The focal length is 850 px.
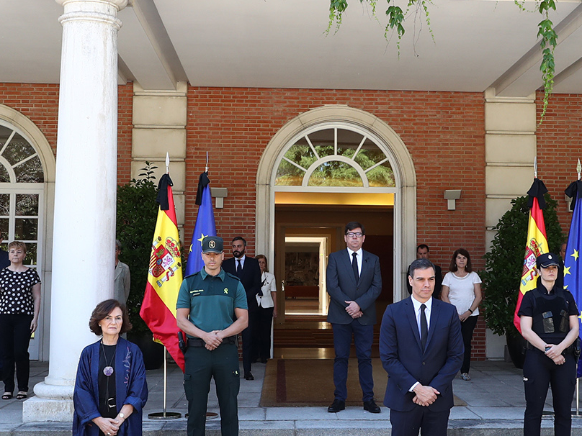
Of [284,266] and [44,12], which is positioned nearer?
[44,12]

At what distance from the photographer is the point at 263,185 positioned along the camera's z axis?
11.6 meters

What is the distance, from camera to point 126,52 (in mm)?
9784

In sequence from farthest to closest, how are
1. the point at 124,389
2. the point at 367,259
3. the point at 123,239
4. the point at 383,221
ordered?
the point at 383,221 → the point at 123,239 → the point at 367,259 → the point at 124,389

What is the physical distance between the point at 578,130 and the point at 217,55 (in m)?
5.27

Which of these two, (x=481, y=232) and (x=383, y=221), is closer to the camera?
(x=481, y=232)

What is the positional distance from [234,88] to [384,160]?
91.6 inches

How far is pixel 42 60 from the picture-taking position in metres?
10.5

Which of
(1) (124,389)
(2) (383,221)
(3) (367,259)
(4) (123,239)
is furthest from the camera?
(2) (383,221)

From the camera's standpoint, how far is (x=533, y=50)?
30.9 ft

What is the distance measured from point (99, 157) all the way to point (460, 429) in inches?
144

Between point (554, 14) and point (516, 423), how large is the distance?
4.03 m

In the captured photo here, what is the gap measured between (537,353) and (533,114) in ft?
21.1

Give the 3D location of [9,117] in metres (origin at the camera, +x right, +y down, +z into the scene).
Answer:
(-3.82, -1.38, 11.82)

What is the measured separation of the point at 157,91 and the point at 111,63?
177 inches

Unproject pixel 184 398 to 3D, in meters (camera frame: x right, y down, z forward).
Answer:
(-1.00, 1.72, 8.17)

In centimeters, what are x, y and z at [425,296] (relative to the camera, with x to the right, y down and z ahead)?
(80, 46, 497)

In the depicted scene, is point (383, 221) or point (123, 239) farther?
point (383, 221)

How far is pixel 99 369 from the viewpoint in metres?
4.88

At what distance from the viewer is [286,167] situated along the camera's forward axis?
1191 cm

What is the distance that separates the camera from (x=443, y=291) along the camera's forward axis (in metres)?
9.48

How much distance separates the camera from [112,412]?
15.9 feet

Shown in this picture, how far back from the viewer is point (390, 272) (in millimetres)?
14102
